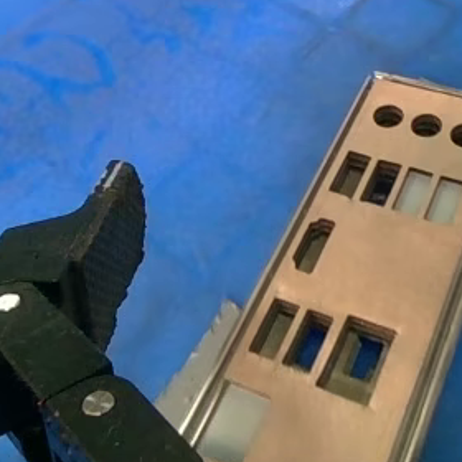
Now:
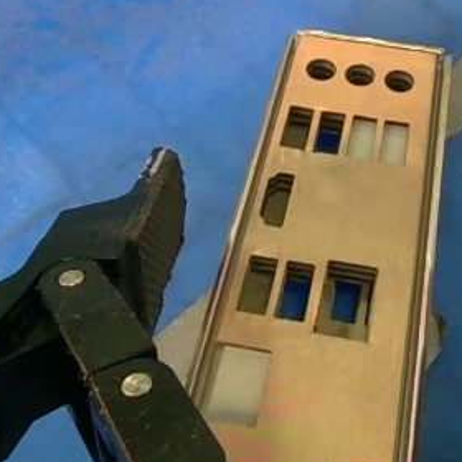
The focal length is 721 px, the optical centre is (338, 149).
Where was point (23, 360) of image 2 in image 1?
on the gripper
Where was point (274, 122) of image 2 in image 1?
moved
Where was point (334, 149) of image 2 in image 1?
moved
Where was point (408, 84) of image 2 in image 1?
moved
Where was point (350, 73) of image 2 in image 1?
moved
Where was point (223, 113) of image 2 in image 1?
[172, 194]
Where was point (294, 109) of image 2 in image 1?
moved
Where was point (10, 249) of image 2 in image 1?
out of view
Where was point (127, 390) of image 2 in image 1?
on the gripper
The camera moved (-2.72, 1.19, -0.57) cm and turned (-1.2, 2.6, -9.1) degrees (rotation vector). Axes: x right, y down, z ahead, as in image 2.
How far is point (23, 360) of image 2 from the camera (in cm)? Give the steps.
Same point in image 1: it moves with the camera, so can't triangulate
Depth ≈ 10.5 cm
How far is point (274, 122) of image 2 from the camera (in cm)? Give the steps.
Same point in image 1: it moved, so can't triangulate
Depth ≈ 19.9 cm
